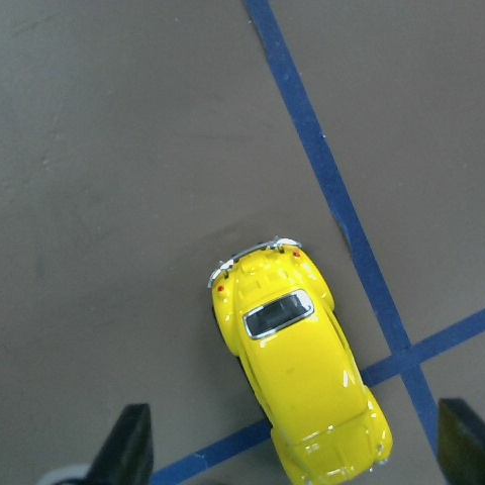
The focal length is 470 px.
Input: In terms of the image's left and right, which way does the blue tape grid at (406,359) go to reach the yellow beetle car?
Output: left
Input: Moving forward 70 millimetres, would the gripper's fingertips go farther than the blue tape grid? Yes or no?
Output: yes
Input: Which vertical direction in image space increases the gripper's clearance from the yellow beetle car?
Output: down
